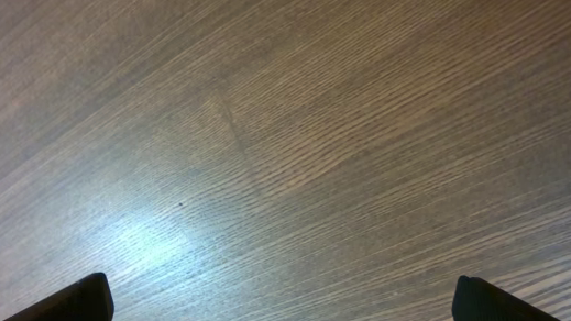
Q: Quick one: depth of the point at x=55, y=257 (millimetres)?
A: 331 millimetres
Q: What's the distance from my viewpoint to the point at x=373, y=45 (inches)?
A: 9.8 inches
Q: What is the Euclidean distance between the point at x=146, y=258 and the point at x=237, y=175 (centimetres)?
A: 10.8 centimetres
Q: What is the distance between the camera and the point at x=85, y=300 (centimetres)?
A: 8.2 centimetres
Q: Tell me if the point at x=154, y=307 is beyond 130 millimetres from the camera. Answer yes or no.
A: yes
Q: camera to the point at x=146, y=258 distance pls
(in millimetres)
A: 299 millimetres
